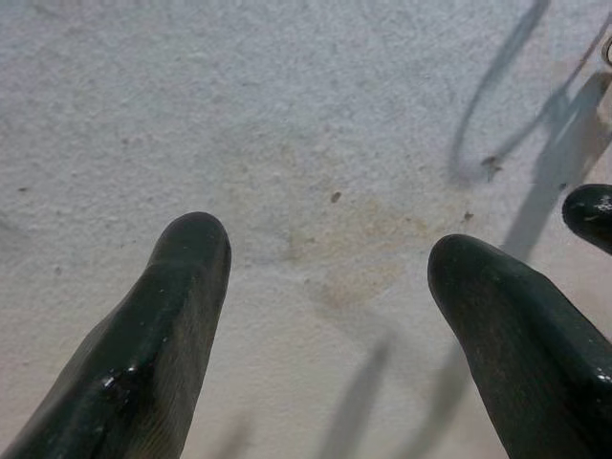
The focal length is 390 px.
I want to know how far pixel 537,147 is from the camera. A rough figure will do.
~160 mm.
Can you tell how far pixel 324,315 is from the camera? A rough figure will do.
~180 mm.
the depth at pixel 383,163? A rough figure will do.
~142 mm.
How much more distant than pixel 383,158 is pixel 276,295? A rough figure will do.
~22 mm.
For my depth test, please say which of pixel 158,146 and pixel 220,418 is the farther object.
Pixel 220,418.
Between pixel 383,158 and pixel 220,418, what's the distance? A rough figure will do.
~154 mm.
